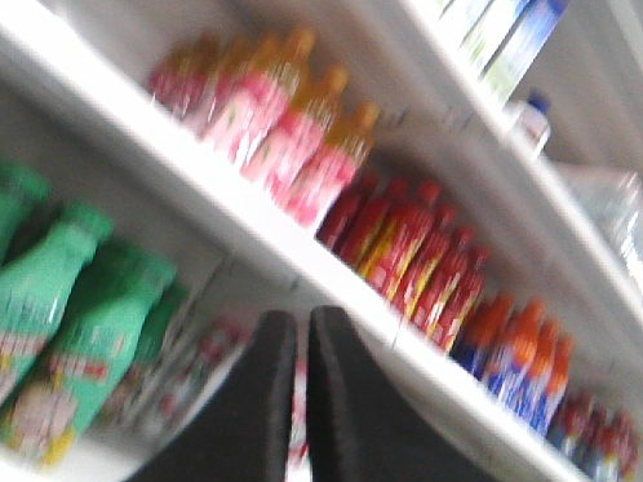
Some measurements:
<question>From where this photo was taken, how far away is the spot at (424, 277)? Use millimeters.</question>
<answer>About 927 mm</answer>
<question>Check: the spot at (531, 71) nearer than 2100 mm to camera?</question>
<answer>Yes</answer>
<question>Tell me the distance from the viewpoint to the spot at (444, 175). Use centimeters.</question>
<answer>About 92.5 cm</answer>
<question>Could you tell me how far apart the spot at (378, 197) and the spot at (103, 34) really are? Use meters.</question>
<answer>About 0.443 m</answer>
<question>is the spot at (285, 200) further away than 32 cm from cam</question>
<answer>Yes</answer>
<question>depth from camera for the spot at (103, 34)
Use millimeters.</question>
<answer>About 809 mm</answer>
